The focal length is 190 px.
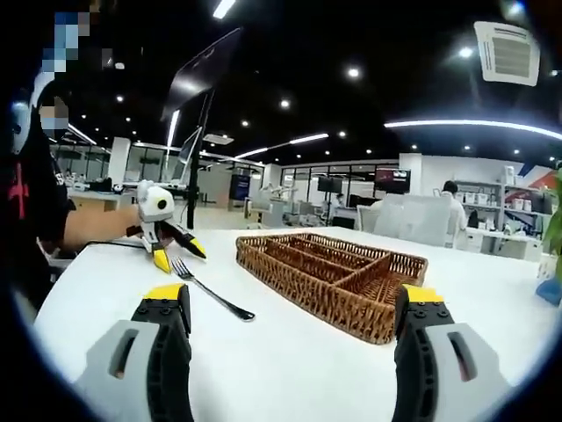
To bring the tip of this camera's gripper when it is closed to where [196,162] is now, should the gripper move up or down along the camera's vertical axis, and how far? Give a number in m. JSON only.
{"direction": "up", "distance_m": 0.265}

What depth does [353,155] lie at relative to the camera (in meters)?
5.104

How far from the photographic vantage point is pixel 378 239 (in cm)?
86.6

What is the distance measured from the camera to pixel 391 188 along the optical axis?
2.855m

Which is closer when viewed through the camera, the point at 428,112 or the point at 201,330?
the point at 201,330

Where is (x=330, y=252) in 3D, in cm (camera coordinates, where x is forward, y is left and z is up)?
(41.6, -9.4, -11.1)

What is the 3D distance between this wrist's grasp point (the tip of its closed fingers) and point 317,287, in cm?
10.9

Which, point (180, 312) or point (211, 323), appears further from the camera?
point (211, 323)

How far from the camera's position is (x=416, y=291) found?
8.3cm

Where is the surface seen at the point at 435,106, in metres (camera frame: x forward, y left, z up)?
(2.143, -2.521, 1.712)

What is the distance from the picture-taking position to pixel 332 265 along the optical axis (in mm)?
303

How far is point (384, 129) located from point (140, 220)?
14.602 ft

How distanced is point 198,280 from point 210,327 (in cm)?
12.8

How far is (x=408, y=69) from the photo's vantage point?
1662mm

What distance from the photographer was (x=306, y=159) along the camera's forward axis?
218.39 inches

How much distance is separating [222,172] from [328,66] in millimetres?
4220

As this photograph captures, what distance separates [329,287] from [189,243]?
0.295 metres

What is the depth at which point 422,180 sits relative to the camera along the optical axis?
12.687ft

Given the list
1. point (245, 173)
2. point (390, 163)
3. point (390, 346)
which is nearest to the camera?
point (390, 346)

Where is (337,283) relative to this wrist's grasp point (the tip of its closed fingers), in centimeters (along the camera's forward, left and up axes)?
(9.6, -5.1, -4.8)

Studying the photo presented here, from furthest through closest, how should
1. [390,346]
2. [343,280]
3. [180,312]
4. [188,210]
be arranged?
[188,210] → [343,280] → [390,346] → [180,312]

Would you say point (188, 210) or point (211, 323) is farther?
point (188, 210)

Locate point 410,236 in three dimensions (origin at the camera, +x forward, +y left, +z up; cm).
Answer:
(86.4, -66.6, -17.7)

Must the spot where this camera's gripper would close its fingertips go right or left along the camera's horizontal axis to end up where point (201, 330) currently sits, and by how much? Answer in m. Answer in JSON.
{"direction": "left", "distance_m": 0.114}

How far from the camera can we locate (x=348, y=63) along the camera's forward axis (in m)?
1.985

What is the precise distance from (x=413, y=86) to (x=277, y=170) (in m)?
4.408

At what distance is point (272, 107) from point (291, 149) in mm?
1974
